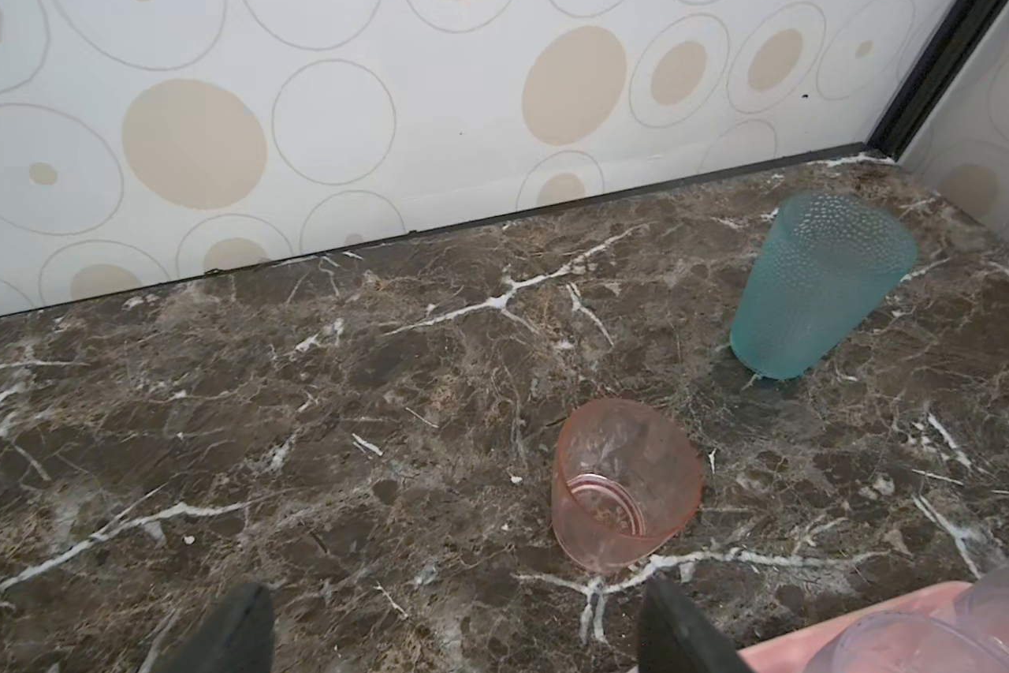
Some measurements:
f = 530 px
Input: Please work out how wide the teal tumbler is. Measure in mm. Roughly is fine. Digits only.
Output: 77
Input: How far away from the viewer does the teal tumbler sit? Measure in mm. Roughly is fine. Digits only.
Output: 339
